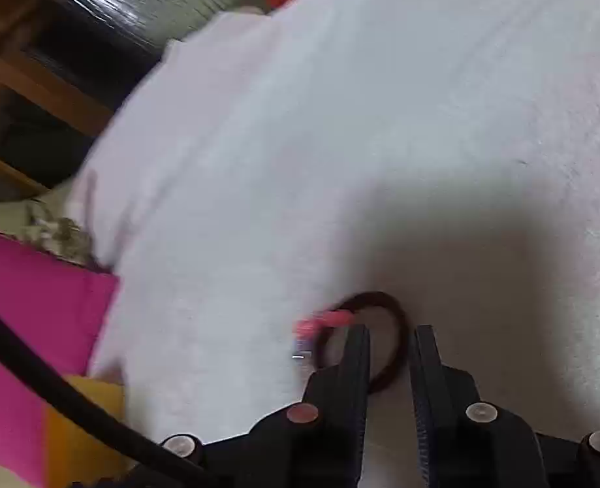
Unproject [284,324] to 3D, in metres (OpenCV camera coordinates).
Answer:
(-0.010, 0.045, 0.223)

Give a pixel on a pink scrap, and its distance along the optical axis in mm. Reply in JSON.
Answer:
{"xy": [320, 325], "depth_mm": 191}

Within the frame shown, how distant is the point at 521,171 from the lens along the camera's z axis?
5.79 inches

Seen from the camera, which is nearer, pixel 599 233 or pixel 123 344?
pixel 599 233

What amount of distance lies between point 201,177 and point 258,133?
0.338 feet

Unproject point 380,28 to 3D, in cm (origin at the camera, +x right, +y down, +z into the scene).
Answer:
(5.7, -16.8, 27.6)

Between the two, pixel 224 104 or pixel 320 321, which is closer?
pixel 320 321

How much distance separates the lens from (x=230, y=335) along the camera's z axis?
260mm

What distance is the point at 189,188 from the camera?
0.433 m

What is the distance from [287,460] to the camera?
69 mm

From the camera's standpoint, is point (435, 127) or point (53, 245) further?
point (53, 245)

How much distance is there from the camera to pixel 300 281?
8.83 inches

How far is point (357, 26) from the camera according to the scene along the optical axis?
30.4cm

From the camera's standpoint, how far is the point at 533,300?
0.126 meters

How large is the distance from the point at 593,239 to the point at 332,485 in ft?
0.392

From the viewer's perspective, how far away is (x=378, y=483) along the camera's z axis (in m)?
0.144

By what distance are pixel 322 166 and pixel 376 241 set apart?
7.7 centimetres

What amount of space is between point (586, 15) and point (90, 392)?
47.8cm
